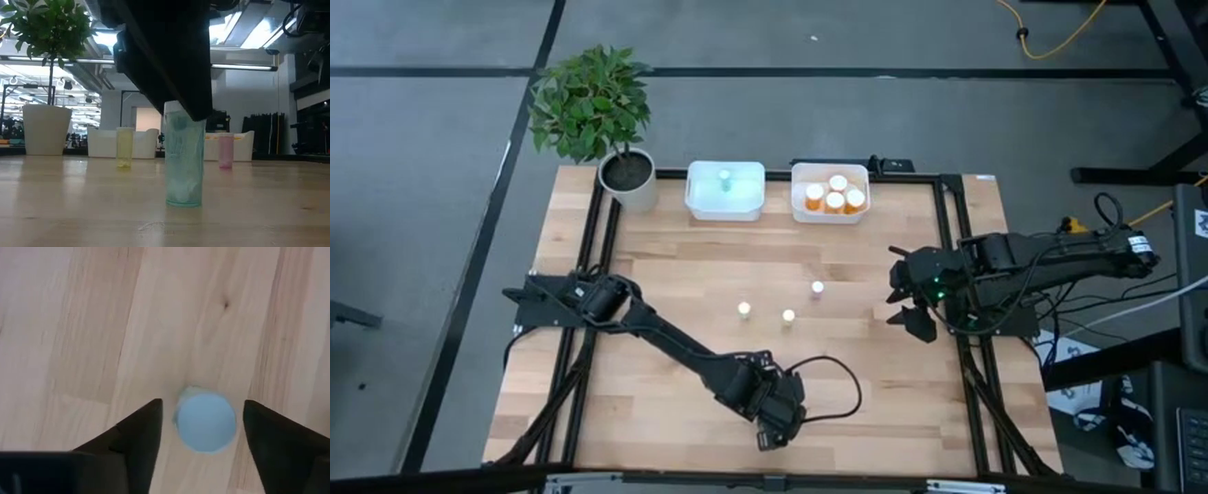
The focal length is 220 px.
[request] Estimate depth: the upright bluish bottle at (203, 419). Report lengths in mm.
[reply] ~97 mm
[request] Out of pixel (153, 322) and pixel (132, 435), which one is the farther away?
[reply] Pixel (153, 322)
[request] Tell me the distance from the viewpoint to pixel (183, 315). Report lengths in mm.
[reply] ~158 mm
[request] what depth is pixel (329, 344) at
Report lengths in mm.
[reply] ~155 mm
[request] I'm wondering how far pixel (132, 435) is from the upright bluish bottle at (203, 419). Report lengths in mm.
[reply] ~38 mm
[request] Are the camera and pixel (244, 266) separated by more than 90 mm? Write 1 for yes and 0 for no.
[reply] 1
[request] What's the straight distance from pixel (153, 322) over to pixel (244, 266) in mm?
[reply] ~77 mm
[request] Calculate the distance from pixel (329, 344) to pixel (64, 444). Report lengths in mm.
[reply] ~206 mm
